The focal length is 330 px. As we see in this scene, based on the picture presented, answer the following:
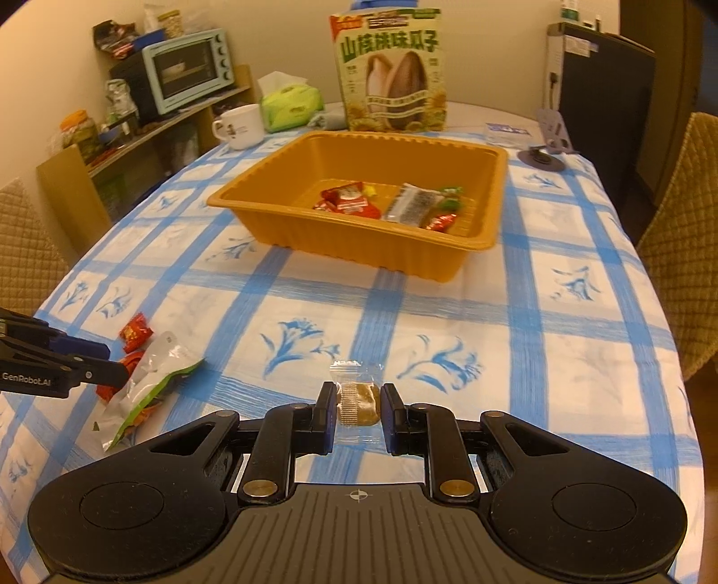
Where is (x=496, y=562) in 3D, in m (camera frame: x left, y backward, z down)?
(-0.021, -0.037, 0.038)

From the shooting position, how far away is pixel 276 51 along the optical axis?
1.08 meters

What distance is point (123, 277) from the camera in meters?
0.35

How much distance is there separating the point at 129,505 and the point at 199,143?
1453 mm

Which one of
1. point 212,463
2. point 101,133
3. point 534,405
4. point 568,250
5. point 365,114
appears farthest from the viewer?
point 101,133

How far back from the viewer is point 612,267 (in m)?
0.28

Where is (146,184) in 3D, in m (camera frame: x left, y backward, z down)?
(0.952, -1.206, -0.566)

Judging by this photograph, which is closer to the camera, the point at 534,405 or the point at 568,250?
the point at 534,405

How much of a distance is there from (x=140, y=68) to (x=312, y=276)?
120.8 centimetres

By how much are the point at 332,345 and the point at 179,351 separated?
0.409 ft

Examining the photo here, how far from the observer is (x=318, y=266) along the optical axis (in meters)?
0.32

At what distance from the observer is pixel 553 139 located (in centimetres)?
41.1

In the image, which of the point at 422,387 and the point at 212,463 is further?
the point at 422,387

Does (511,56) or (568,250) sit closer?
(568,250)

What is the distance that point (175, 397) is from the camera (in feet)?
0.75

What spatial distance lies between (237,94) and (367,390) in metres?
1.55

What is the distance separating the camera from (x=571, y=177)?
0.42 metres

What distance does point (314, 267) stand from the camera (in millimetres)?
315

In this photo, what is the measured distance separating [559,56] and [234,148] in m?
0.90

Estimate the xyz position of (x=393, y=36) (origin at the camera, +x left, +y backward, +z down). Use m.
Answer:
(-0.058, -0.427, -0.465)

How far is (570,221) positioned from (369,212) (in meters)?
0.25

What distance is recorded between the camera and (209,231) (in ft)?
1.29

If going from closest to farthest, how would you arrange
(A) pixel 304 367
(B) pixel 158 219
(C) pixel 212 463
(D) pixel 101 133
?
(C) pixel 212 463 → (A) pixel 304 367 → (B) pixel 158 219 → (D) pixel 101 133
